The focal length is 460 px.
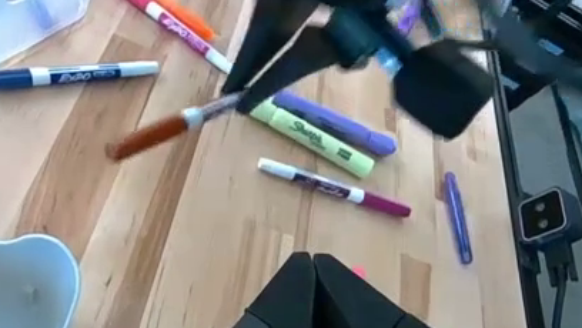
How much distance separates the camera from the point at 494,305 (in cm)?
39.2

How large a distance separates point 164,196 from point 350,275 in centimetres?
23.9

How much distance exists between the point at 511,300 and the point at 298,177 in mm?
222

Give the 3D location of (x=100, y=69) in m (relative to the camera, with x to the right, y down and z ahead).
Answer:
(-0.136, -0.067, 0.329)

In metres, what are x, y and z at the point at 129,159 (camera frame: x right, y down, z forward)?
(-0.110, -0.003, 0.311)

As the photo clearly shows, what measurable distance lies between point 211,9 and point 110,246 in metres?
0.247

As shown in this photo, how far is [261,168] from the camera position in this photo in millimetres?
357

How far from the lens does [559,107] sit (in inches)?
102.55

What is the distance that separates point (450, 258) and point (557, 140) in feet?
7.696

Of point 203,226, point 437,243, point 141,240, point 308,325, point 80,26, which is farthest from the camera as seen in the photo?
point 437,243

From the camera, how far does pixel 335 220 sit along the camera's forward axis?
36.4cm

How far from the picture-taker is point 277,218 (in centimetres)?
34.0

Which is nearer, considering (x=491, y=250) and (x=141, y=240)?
(x=141, y=240)

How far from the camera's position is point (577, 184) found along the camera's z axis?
89.12 inches

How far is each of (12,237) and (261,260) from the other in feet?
0.504

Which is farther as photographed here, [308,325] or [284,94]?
[284,94]

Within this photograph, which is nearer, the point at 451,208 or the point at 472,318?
the point at 472,318

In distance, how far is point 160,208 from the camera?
30.3 centimetres

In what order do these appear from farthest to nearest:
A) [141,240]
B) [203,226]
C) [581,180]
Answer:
[581,180], [203,226], [141,240]

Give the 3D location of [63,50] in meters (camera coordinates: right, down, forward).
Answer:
(-0.165, -0.082, 0.335)

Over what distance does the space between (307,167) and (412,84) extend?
6.60 inches

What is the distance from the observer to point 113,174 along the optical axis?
301mm

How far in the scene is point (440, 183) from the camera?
44.5 cm
